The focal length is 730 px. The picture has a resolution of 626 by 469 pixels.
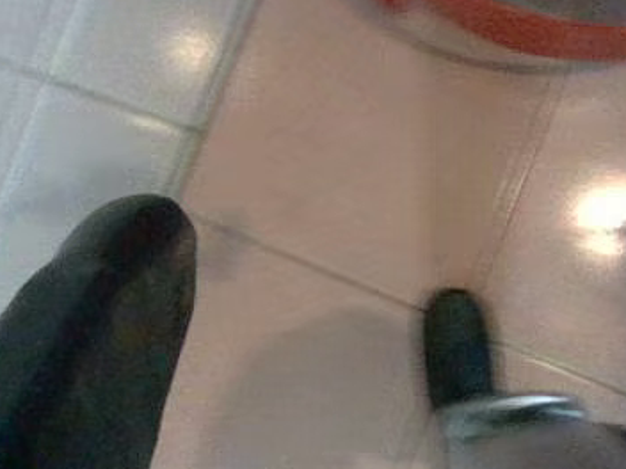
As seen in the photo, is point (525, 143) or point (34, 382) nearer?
point (34, 382)

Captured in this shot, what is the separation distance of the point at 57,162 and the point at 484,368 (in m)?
0.36

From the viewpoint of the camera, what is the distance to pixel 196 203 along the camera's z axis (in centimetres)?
67.1

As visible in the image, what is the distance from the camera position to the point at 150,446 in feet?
0.31

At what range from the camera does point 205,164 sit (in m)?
0.67

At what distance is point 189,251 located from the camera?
10.1 centimetres

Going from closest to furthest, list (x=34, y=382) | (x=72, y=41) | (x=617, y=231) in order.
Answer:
(x=34, y=382), (x=72, y=41), (x=617, y=231)

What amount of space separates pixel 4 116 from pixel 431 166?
0.34 meters

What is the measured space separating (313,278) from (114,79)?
0.25m

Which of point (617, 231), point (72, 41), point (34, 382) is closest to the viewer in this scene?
point (34, 382)

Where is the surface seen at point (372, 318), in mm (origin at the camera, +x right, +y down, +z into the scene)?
(54, 75, 651)

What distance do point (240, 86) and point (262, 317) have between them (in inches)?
8.21

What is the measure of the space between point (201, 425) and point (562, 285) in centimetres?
34.7

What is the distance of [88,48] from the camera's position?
1.557 feet

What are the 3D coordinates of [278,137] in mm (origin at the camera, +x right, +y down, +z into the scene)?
(-31, -87, 652)

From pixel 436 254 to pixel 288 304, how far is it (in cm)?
14.0

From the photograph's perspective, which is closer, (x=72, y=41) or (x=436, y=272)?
(x=72, y=41)

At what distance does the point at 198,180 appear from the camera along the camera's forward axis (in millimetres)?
667

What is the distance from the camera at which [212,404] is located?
677 millimetres

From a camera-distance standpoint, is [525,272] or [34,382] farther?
[525,272]

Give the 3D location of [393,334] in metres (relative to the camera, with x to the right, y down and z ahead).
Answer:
(0.072, 0.089, 0.649)

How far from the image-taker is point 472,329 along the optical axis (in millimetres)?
611

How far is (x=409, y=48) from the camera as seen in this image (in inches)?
24.67
